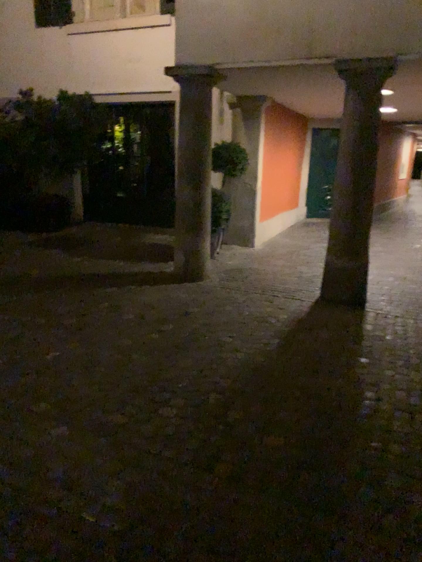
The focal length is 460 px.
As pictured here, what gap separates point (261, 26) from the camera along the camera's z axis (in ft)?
13.3

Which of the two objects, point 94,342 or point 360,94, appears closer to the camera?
point 94,342

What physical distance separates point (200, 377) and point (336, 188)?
2453mm

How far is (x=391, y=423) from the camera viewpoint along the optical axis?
2.56 metres

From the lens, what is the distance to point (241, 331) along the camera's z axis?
3783 millimetres

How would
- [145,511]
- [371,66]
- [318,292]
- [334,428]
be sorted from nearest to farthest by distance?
[145,511]
[334,428]
[371,66]
[318,292]

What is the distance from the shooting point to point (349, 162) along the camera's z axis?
430 cm

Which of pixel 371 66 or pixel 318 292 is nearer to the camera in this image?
pixel 371 66

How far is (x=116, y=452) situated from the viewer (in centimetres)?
223

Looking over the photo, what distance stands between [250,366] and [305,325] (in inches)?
38.9

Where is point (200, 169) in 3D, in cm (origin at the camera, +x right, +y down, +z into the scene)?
(-11, -113, 496)

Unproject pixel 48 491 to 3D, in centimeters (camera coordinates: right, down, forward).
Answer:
(-68, 91, 194)

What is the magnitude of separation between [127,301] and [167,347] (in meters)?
1.09

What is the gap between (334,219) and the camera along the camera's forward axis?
4.53 m

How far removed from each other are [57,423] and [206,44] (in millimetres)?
3804

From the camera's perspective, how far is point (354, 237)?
4.43 m

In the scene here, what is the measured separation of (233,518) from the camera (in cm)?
187

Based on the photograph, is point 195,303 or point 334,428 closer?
point 334,428

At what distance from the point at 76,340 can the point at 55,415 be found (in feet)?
3.22

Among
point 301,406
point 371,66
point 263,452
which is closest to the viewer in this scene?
point 263,452

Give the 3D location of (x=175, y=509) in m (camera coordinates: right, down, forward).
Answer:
(-0.14, 0.96, 1.89)

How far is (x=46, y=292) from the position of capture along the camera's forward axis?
4457 millimetres

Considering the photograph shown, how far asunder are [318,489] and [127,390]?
1.26 metres
